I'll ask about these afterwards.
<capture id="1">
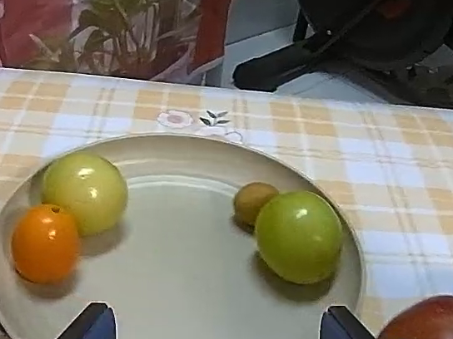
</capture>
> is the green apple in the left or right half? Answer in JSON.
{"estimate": "right"}
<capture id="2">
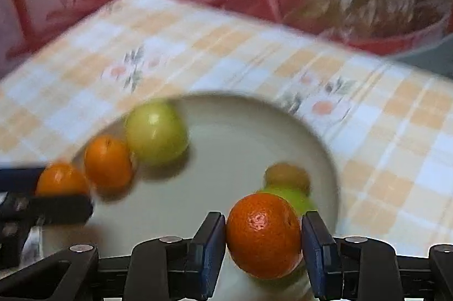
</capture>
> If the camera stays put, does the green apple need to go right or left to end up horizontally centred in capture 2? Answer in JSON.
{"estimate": "right"}
